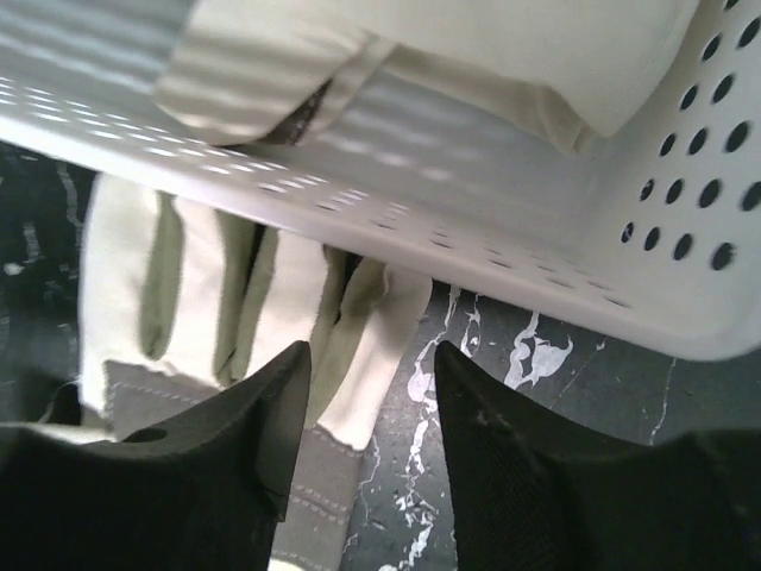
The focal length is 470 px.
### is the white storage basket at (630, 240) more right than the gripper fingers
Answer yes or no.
yes

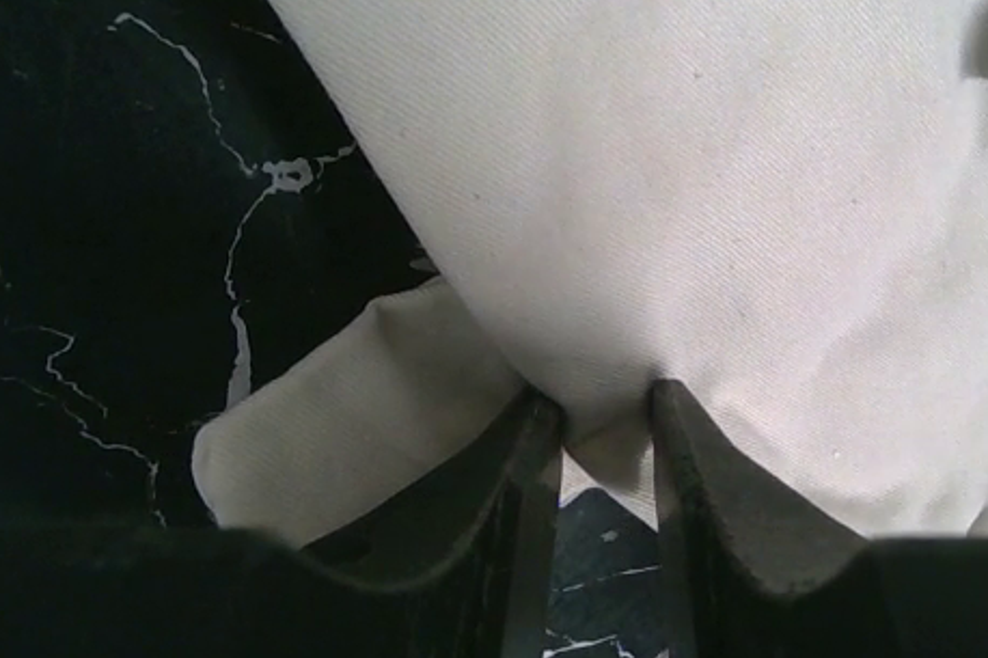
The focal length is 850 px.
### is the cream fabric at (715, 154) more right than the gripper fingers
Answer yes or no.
yes

